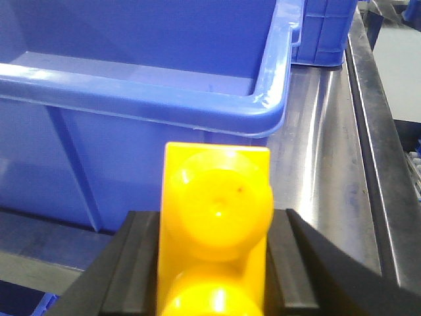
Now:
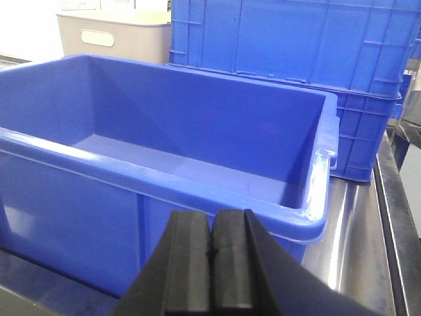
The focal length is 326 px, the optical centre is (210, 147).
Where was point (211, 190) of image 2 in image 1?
[140, 88]
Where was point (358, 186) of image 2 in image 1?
[329, 72]
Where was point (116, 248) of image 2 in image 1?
[52, 174]
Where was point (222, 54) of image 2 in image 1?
out of view
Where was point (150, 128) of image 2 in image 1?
[90, 34]
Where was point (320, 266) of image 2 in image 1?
[290, 159]
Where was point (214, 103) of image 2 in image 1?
out of view
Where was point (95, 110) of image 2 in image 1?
[20, 22]
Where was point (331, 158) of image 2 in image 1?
[294, 31]
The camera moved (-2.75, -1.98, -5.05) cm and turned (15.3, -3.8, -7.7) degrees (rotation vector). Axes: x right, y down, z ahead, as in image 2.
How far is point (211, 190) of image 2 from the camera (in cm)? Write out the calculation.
Match in image 1: (140, 88)
Lens distortion: small
Corrected for the turn = (140, 88) rotated by (-15.3, 3.8, 7.7) degrees = (166, 169)
Disparity in x = 166 − 211 = -45 px
Pixels from centre = 166 − 210 = -44 px
Depth = (focal length × move right − pixels from centre × move ahead) ÷ disparity = (326 × (-2.75) − (-44) × (-5.05)) ÷ (-45) = (-896.5 − 222.2) ÷ (-45) = -1118.7 ÷ (-45) = 24.9 cm
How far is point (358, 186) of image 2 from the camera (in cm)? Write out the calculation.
Match in image 1: (329, 72)
Lens distortion: small
Corrected for the turn = (329, 72) rotated by (-15.3, 3.8, 7.7) degrees = (355, 177)
Disparity in y = 177 − 186 = -9 px, too small to triangulate
Depth by eye ≈ 59.0 cm
